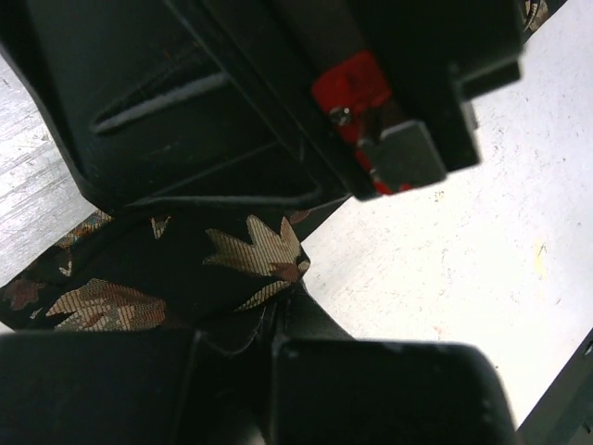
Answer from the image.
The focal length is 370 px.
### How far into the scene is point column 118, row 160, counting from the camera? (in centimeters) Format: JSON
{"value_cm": 8.1}

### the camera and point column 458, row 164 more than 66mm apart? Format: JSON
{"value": false}

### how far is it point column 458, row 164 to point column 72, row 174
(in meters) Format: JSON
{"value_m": 0.090}

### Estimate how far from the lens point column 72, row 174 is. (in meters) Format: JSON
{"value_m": 0.091}

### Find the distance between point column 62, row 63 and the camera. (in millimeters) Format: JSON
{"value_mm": 63}

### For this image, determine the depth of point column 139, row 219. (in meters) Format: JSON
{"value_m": 0.111}

